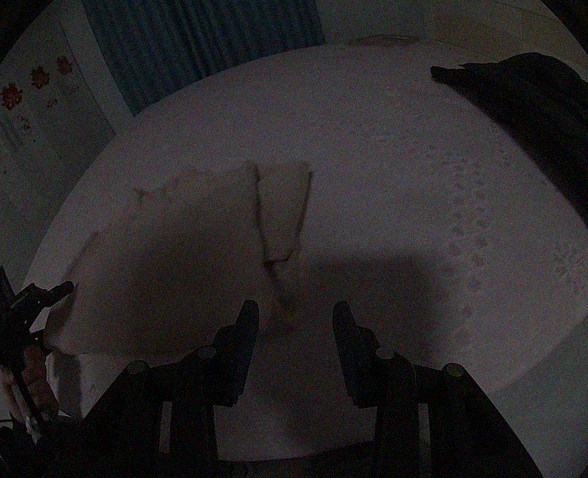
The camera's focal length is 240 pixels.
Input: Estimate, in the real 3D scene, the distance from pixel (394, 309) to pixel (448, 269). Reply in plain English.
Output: approx 6.2 cm
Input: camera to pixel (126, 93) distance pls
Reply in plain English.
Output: Its depth is about 155.8 cm.
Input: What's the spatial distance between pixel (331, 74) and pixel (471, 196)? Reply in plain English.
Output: Roughly 61.0 cm.
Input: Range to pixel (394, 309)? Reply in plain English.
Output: It's about 16.9 cm away.
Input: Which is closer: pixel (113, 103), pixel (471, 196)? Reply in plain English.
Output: Pixel (471, 196) is nearer the lens.
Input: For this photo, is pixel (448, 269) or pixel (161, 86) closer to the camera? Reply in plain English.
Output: Pixel (448, 269) is closer to the camera.
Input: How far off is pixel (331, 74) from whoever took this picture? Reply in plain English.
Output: It's about 61.2 cm away.
